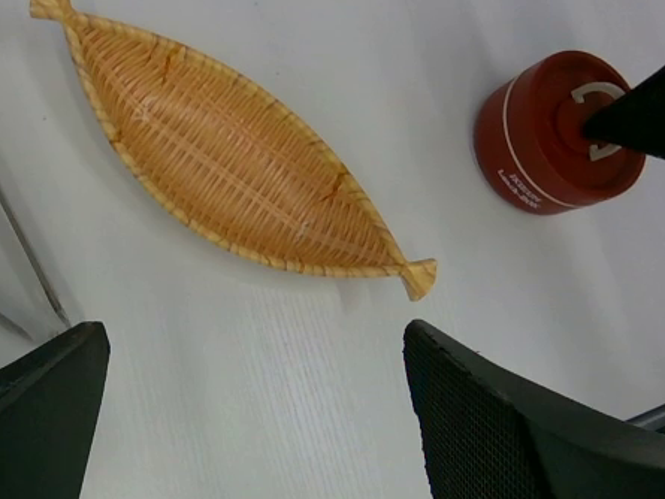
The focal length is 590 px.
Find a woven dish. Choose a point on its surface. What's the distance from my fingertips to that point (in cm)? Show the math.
Where the fingertips would meet: pixel (250, 336), depth ≈ 14.9 cm
Woven dish: pixel (224, 156), depth ≈ 38.9 cm
Ahead = object depth − fingertip depth = 38.9 − 14.9 = 24.0 cm
Right of the fingertips ≈ -1.6 cm
Down from the fingertips ≈ -8.9 cm
Distance = √(ahead² + right² + down²) = √(24.0² + (-1.6)² + (-8.9)²) = 25.6 cm
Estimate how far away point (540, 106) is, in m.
0.420
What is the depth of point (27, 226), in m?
0.347
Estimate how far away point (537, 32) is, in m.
0.512
